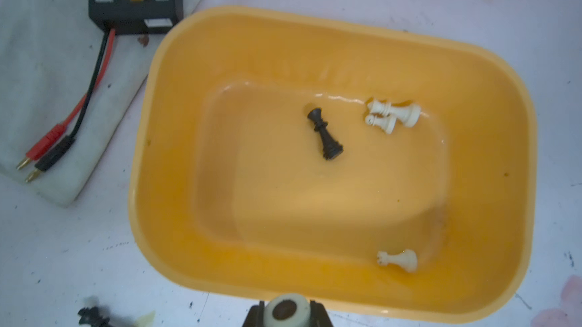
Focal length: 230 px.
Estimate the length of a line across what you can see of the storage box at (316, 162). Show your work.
Actual size: about 24.4 cm
Edge pixels: (137, 137), (535, 194)
Apparent size = sqrt((535 - 137)^2 + (194 - 137)^2) = 402 px
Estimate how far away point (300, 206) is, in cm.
19.6
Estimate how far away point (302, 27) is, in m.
0.144
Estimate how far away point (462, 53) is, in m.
0.145
